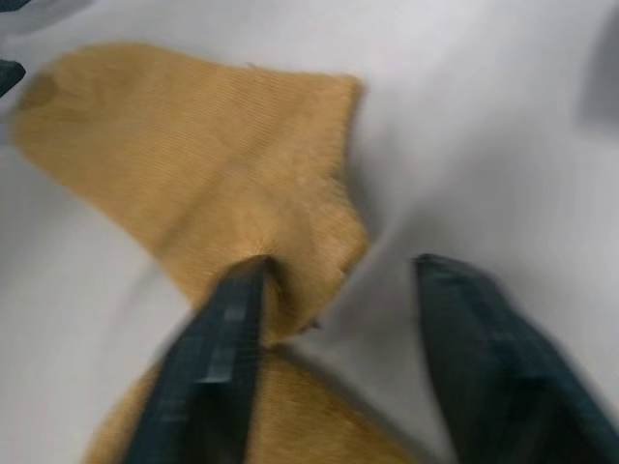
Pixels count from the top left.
Along the camera's viewing axis, point column 319, row 247 is 100mm out.
The depth of point column 314, row 118 is 131mm.
The 3D distance between point column 250, row 191 and point column 314, row 118 comes to 35mm.
Looking at point column 334, row 424 and point column 515, row 318, the one further back is point column 334, row 424.
Of point column 250, row 191 and point column 423, row 315, the more remote from the camera is point column 250, row 191.
